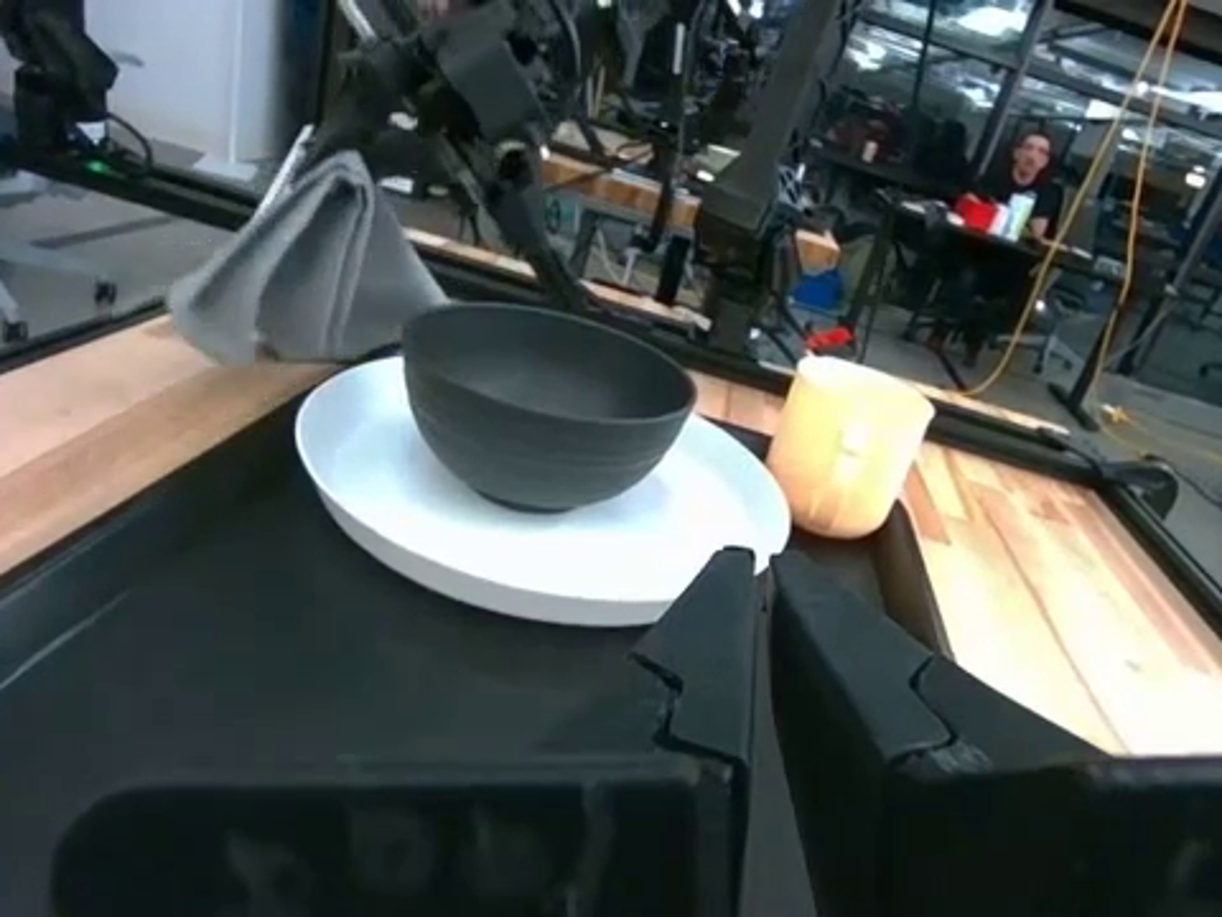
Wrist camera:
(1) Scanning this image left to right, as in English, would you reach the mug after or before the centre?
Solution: after
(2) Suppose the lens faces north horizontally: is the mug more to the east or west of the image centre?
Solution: east
